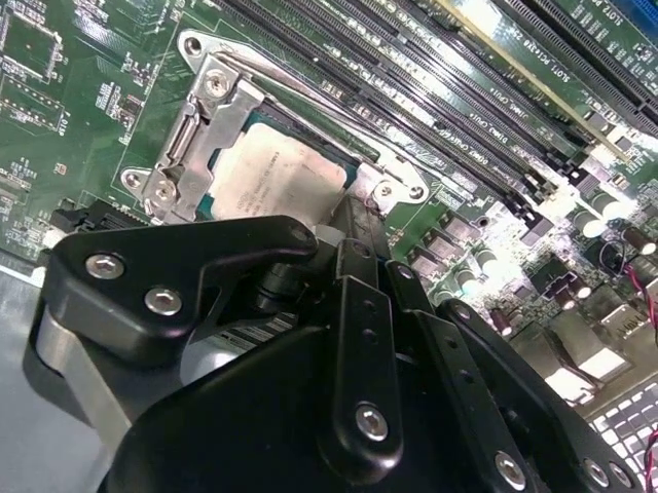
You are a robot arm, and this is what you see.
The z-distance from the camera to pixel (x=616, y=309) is 17.2 centimeters.
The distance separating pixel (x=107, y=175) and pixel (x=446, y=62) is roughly 13.1 centimeters.
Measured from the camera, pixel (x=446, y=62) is 13.4 centimeters away.
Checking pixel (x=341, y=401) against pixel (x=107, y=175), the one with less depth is pixel (x=341, y=401).
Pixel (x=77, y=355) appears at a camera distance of 6.9 centimeters.
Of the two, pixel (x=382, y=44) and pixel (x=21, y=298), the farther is pixel (x=21, y=298).
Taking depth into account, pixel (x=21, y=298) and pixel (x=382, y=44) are 17.2 centimeters apart.
